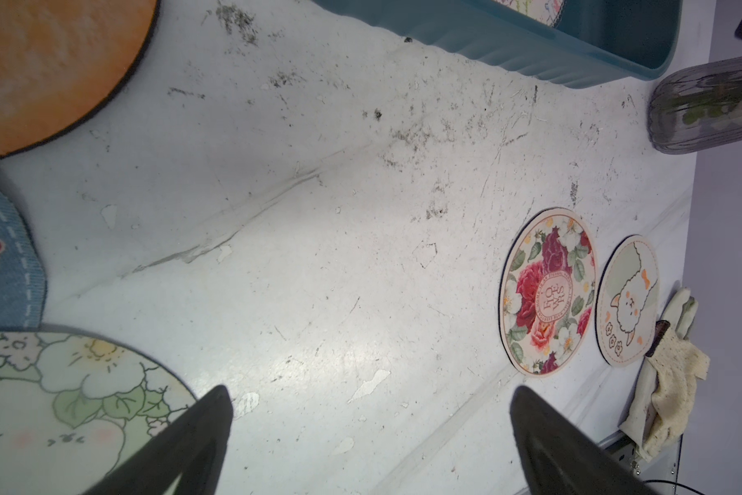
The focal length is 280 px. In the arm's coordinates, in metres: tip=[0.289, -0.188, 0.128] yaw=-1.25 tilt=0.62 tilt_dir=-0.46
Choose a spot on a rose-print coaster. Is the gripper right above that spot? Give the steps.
Rose-print coaster: at (547, 286)
Spot straight below the gripper: (307, 315)
Offset right in the image ≈ 0.267 m
Offset up in the image ≈ -0.003 m
Image right, in the arm's axes = (cos(yaw), sin(yaw)) = (cos(-1.25), sin(-1.25)) = (0.315, -0.949)
Image up, in the arm's axes = (-sin(yaw), cos(yaw)) = (0.949, 0.315)
Move = offset right × image right + offset up × image up = 0.267 × (0.315, -0.949) + (-0.003) × (0.949, 0.315) = (0.081, -0.254) m
New position = tip + move = (0.289, -0.188) + (0.081, -0.254) = (0.370, -0.442) m
Length of the move = √(0.081² + (-0.254)²) = 0.267 m
Lined up (within 0.02 m)? 0.267 ≥ 0.02, so no
